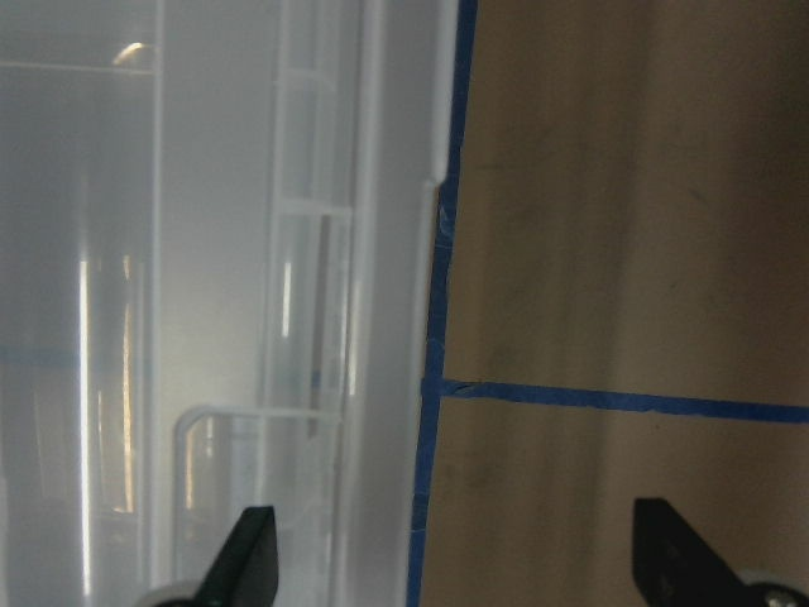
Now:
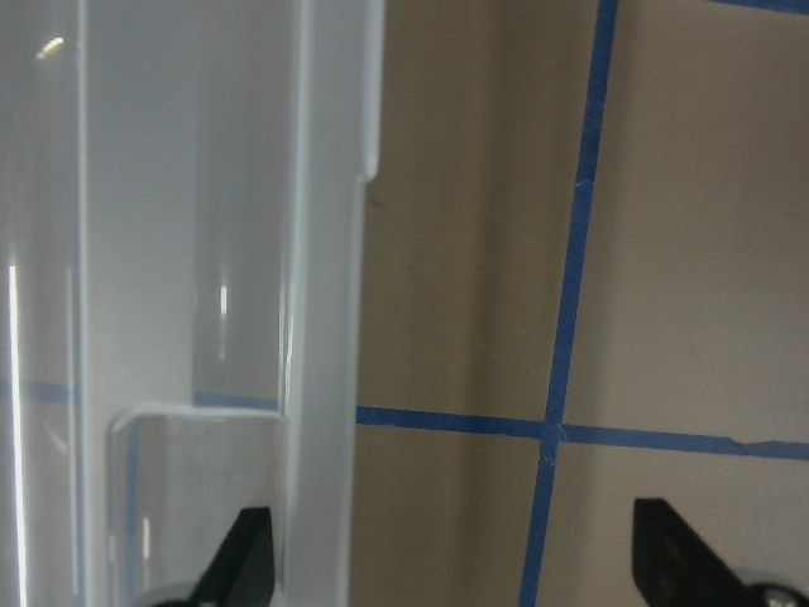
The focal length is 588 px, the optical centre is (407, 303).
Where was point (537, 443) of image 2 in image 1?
out of view
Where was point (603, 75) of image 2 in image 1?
out of view
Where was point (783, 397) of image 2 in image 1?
out of view
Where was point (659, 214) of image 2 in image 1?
out of view
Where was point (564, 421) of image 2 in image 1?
out of view
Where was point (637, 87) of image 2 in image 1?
out of view
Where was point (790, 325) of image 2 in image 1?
out of view
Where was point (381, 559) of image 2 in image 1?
hidden
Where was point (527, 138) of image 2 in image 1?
out of view
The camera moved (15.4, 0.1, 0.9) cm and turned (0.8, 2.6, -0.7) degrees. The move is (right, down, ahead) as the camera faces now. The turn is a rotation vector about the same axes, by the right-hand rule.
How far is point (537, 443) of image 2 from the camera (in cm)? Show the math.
Same point in image 1: out of view, so can't triangulate
Estimated depth ~ 32.6 cm
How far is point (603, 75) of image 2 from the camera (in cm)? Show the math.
Same point in image 1: out of view, so can't triangulate
Estimated depth ~ 30.1 cm
